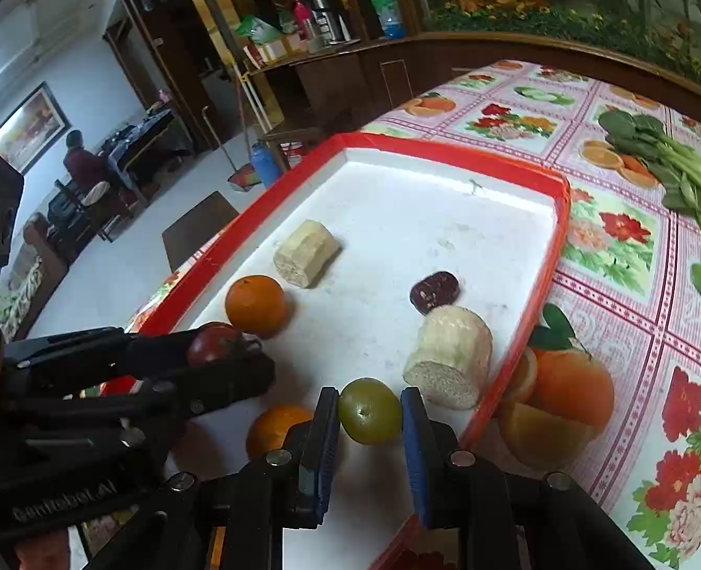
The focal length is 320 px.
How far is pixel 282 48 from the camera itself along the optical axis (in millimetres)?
1418

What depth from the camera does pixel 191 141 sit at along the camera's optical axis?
3.23 m

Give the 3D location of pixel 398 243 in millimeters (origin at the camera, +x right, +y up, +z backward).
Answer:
(30, 27, -204)

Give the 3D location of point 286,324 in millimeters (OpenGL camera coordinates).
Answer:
(-38, -23, -187)

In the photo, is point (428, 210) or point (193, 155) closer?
point (428, 210)

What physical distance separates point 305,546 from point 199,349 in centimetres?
9.9

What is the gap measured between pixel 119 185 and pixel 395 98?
3.02m

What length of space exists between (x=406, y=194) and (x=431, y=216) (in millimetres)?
33

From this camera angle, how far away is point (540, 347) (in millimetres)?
137

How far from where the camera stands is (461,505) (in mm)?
60

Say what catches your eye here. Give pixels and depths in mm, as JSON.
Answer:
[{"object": "small green fruit", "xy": [371, 410], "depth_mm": 104}]

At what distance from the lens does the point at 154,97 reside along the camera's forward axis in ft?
10.92

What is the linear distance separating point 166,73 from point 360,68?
2757 mm

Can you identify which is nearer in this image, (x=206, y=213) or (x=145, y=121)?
(x=206, y=213)

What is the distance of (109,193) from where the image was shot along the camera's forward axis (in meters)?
2.55

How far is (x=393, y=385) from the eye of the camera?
5.74 inches

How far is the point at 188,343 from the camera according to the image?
0.13 metres

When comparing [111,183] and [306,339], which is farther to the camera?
[111,183]
